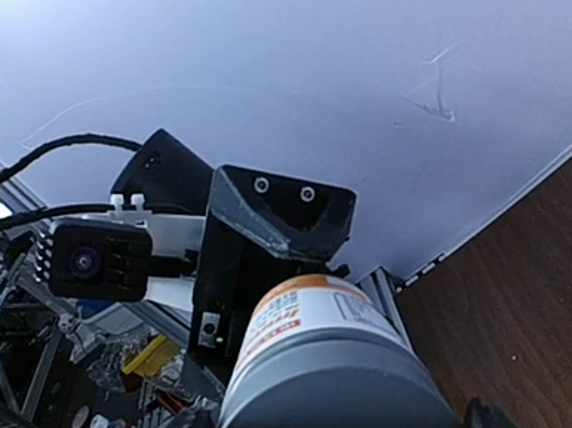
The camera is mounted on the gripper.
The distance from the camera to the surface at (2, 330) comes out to 359.3 cm.
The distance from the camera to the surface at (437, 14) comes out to 55.9 cm.
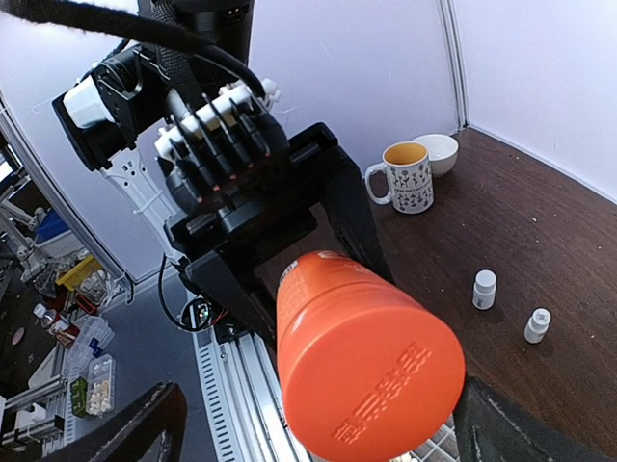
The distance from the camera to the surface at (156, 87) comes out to 19.2 cm.
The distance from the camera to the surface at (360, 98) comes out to 72.5 cm.
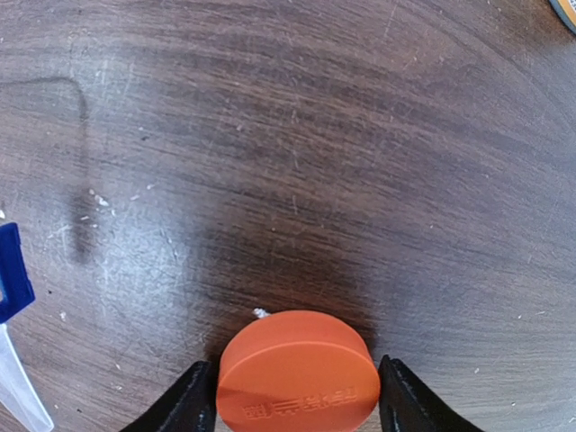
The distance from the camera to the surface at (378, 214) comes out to 8.8 cm.
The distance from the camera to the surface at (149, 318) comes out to 8.9 cm.
